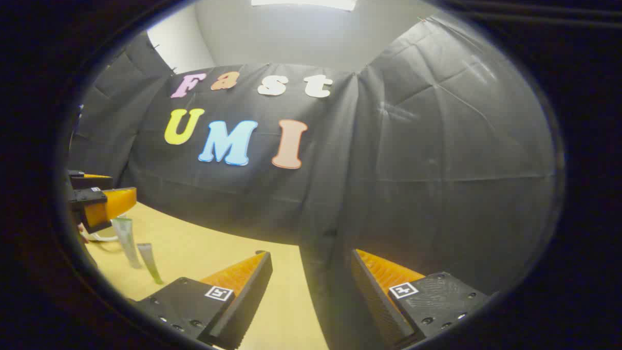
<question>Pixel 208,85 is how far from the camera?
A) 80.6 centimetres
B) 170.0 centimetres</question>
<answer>A</answer>
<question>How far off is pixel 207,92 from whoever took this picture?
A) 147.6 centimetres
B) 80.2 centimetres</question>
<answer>B</answer>
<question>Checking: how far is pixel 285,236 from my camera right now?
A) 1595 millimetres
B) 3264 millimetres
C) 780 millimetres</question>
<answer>C</answer>
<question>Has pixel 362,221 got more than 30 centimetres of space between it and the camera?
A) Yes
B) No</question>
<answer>A</answer>
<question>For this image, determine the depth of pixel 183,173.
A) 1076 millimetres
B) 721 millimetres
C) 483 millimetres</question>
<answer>B</answer>
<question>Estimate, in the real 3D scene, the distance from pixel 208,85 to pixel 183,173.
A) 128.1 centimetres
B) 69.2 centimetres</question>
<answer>B</answer>
